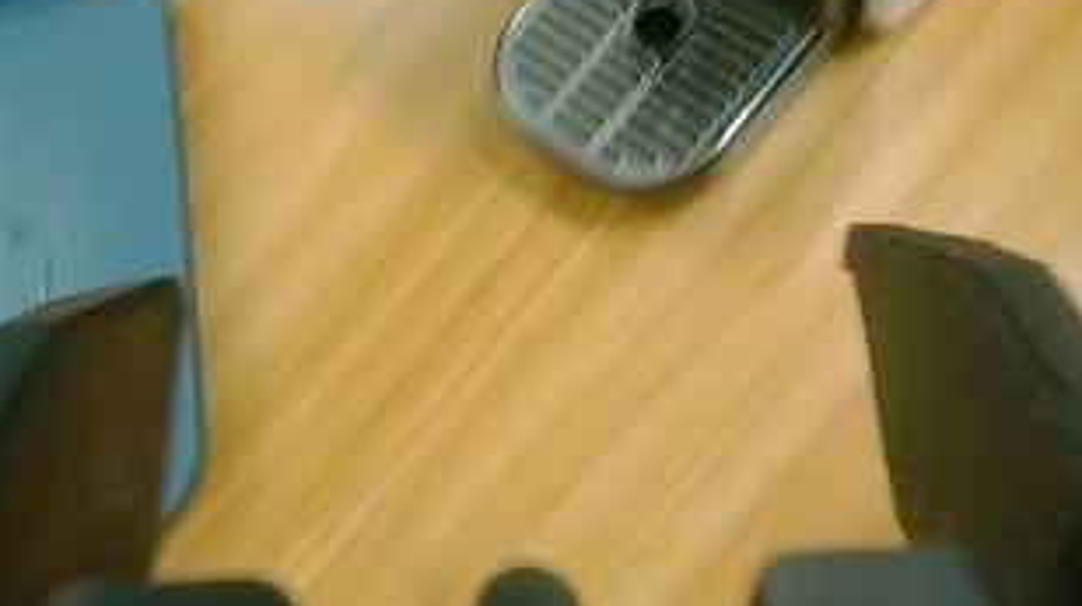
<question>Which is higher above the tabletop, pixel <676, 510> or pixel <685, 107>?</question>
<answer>Pixel <685, 107></answer>
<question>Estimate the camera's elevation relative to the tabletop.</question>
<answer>30.8 centimeters</answer>
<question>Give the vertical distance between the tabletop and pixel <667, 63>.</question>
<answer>2.5 centimeters</answer>
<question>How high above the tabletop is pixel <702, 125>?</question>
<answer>2.5 centimeters</answer>
